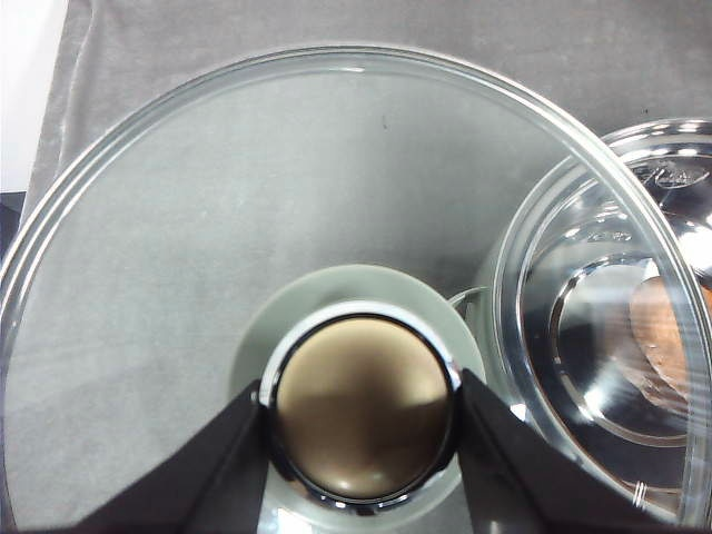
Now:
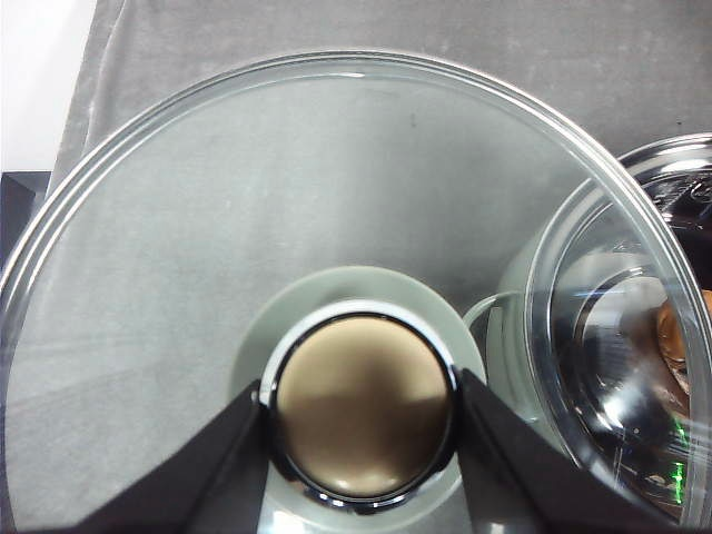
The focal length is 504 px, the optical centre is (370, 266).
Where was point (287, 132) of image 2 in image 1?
[260, 140]
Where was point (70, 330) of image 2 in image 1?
[52, 350]
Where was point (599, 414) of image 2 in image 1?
[578, 404]
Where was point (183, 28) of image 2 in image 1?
[151, 41]
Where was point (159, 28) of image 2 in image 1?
[128, 43]
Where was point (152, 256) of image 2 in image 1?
[131, 270]
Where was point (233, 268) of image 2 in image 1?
[211, 278]
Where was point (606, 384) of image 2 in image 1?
[584, 374]
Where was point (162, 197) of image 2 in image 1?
[138, 211]
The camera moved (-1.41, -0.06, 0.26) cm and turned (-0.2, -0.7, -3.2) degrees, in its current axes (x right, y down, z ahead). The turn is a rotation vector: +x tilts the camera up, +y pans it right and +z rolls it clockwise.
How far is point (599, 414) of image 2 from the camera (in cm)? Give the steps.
Match in image 1: (578, 404)
Lens distortion: small
Without the rotation = (578, 404) rotated by (0.2, 0.7, 3.2) degrees = (577, 414)
Shift in x = 577 − 599 = -22 px
Pixels from centre = 577 − 370 = 207 px
Depth = (focal length × move right − pixels from centre × move ahead) / shift = (504 × (-1.41) − 207 × 0.26) / (-22) = (-710.64 − 53.82) / (-22) = -764.46 / (-22) = 34.7 cm
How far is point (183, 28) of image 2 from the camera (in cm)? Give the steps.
Match in image 1: (151, 41)
Lens distortion: small
Without the rotation = (151, 41) rotated by (0.2, 0.7, 3.2) degrees = (171, 28)
Shift in x = 171 − 183 = -12 px
Pixels from centre = 171 − 370 = -199 px
Depth = (focal length × move right − pixels from centre × move ahead) / shift = (504 × (-1.41) − (-199) × 0.26) / (-12) = (-710.64 − (-51.74)) / (-12) = -658.9 / (-12) = 54.9 cm
